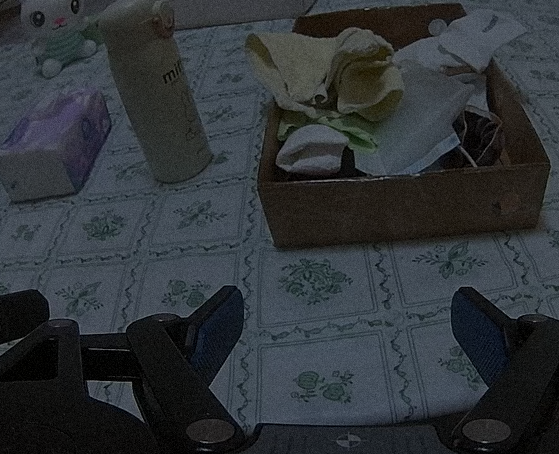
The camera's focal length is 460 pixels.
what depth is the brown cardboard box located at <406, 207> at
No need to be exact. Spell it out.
Thirteen inches.
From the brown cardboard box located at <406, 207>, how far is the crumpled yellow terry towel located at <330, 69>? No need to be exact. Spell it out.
Six inches.
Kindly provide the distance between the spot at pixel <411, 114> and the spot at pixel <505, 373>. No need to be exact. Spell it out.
Thirteen inches.
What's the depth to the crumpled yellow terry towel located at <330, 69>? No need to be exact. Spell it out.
Sixteen inches.
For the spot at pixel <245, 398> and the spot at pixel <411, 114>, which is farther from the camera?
The spot at pixel <411, 114>.
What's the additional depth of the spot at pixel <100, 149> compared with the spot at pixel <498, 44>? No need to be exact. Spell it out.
Five inches.
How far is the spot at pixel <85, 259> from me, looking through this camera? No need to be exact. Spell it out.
Sixteen inches.
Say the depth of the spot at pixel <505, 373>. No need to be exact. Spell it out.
Three inches.
